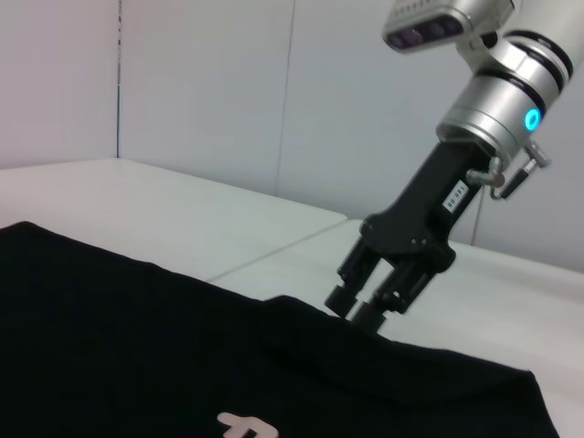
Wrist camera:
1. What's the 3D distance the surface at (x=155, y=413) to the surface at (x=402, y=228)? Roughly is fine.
22cm
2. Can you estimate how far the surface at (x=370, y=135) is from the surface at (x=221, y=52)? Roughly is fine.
32cm
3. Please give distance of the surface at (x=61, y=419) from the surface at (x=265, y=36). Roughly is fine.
76cm
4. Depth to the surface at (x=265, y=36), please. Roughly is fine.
98cm
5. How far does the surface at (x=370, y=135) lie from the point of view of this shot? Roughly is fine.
94cm
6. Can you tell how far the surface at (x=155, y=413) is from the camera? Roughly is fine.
39cm
